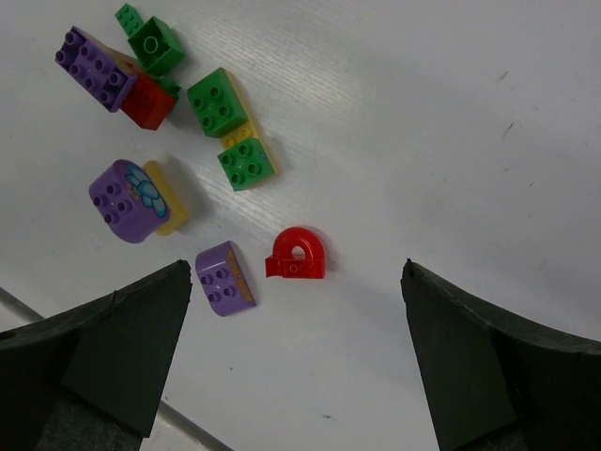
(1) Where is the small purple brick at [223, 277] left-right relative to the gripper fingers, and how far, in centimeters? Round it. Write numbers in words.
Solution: left by seven centimetres
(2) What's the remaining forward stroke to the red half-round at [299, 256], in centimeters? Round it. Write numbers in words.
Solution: ten centimetres
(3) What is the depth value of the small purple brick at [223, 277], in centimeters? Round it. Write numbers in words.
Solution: thirty-one centimetres
